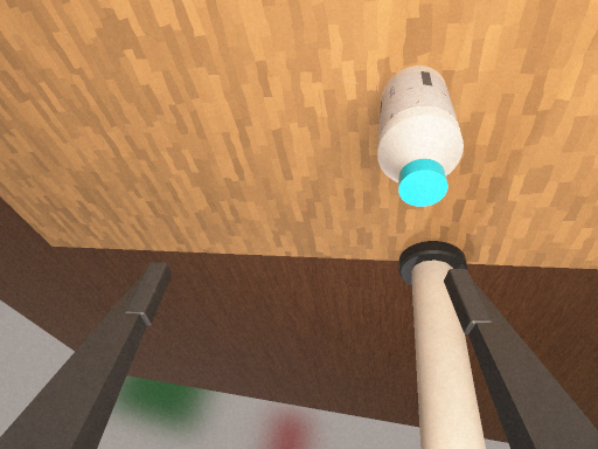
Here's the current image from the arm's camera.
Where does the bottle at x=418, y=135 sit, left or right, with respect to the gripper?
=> Right, that's it.
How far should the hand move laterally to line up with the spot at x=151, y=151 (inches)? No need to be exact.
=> 8 inches to the left.
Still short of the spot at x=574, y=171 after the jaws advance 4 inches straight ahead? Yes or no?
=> yes
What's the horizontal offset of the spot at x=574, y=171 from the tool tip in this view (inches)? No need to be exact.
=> 11 inches to the right or so.
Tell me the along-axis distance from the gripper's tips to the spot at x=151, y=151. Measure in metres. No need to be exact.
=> Around 0.29 metres to go.
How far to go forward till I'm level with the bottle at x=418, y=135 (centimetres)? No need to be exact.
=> That'd be 12 centimetres.
